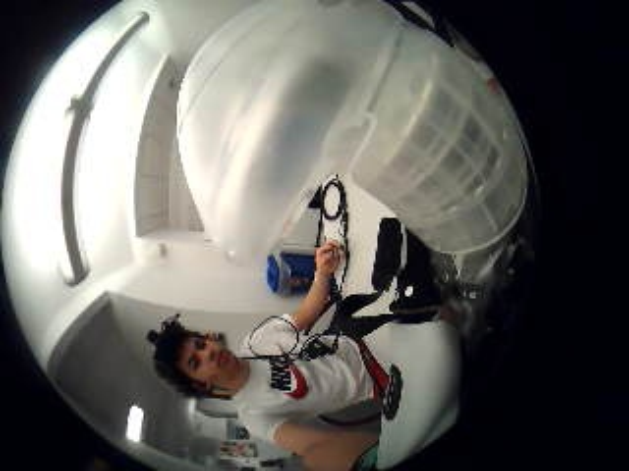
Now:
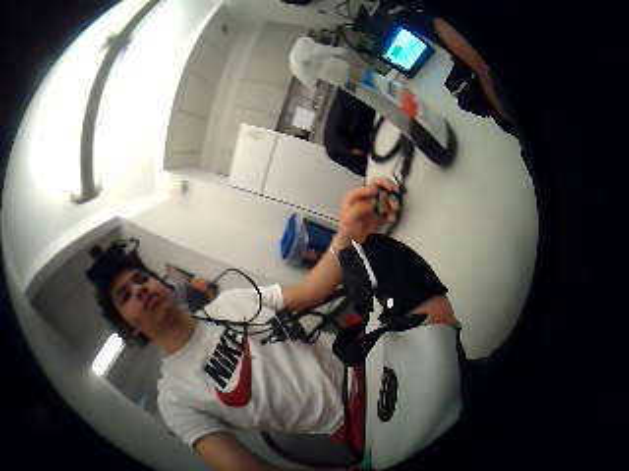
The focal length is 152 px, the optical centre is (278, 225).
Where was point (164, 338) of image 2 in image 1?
[234, 381]
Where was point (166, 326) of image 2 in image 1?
[235, 372]
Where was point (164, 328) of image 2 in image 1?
[234, 374]
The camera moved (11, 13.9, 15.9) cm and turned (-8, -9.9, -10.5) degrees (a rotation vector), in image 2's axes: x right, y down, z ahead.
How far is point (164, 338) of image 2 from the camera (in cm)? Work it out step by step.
In image 1: (234, 381)
Lens distortion: too large to triangulate
Estimated depth ~ 23.5 cm
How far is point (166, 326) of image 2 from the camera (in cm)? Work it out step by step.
In image 1: (235, 372)
Lens distortion: too large to triangulate
Estimated depth ~ 25.1 cm
